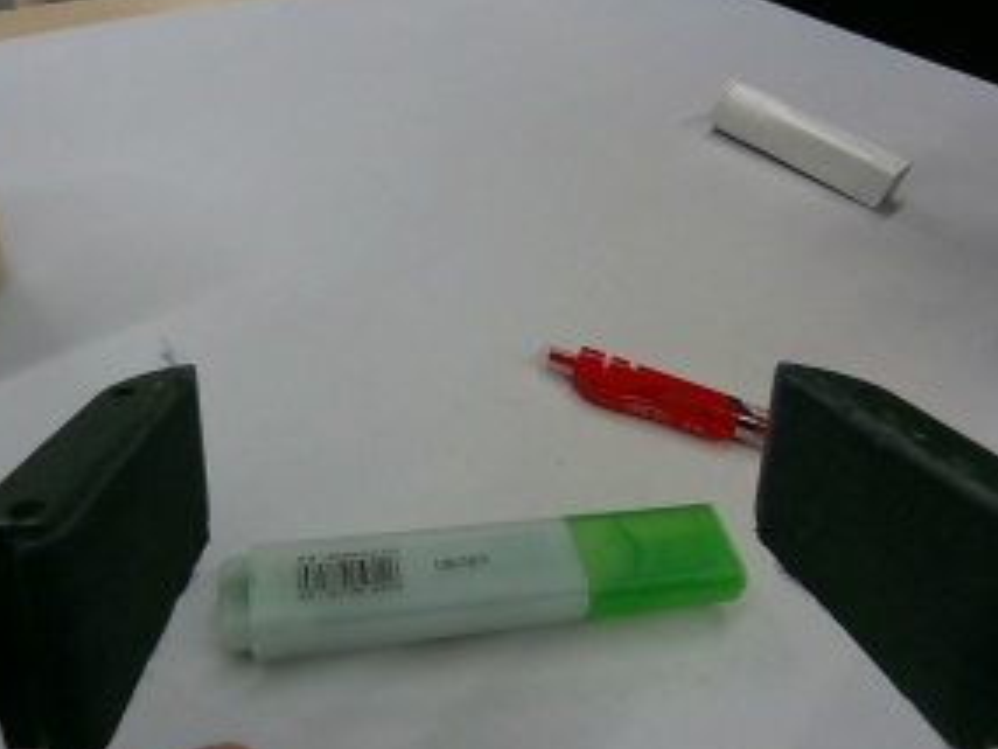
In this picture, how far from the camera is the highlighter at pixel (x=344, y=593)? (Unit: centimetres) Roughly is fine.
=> About 17 centimetres.
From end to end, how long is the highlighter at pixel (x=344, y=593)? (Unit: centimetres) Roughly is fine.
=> About 12 centimetres.
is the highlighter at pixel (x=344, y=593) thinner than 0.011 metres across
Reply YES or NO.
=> NO.
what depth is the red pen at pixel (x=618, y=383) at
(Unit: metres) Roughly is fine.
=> About 0.23 metres.
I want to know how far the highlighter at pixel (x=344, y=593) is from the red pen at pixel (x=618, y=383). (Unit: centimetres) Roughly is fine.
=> About 11 centimetres.
